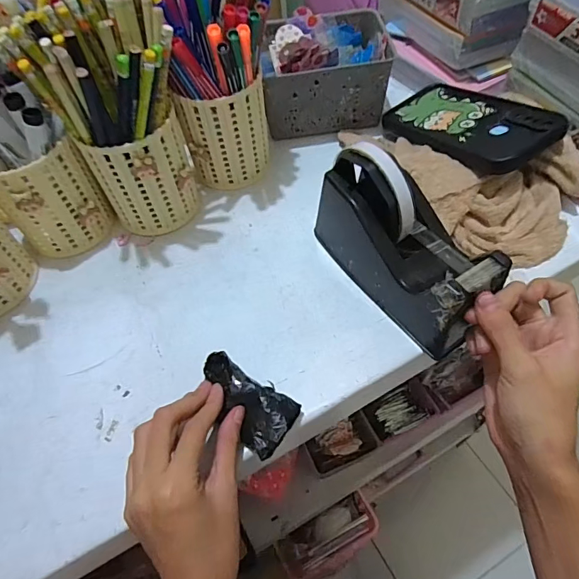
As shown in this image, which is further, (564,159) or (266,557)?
(266,557)

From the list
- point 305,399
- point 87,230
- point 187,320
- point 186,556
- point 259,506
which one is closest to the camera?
point 186,556

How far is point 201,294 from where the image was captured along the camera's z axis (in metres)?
0.372

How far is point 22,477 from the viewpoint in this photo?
0.293 meters

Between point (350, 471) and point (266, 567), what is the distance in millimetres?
372

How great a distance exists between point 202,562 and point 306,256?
0.241m

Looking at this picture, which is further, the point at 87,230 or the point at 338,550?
the point at 338,550

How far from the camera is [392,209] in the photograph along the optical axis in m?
0.305

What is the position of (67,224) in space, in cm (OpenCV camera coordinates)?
(-19.4, -5.7, 38.0)

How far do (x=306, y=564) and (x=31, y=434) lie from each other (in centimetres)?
85.1

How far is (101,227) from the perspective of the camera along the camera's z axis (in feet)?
1.355

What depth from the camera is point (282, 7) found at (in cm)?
215.1

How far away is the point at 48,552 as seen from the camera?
269 mm

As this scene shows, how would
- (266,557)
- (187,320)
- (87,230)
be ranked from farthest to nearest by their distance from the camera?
(266,557) > (87,230) > (187,320)

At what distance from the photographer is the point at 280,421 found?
28.3cm

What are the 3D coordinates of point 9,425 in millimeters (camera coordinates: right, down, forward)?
(-203, 99, 315)

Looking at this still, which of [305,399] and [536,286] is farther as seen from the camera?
[305,399]

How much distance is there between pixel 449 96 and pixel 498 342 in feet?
0.946

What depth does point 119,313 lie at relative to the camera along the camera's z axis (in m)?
0.368

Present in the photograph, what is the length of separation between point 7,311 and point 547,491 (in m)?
0.427

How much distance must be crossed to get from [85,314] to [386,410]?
52.3cm

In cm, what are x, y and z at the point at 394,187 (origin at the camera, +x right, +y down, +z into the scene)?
(7.2, -7.0, 29.7)

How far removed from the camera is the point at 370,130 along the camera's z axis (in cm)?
47.9
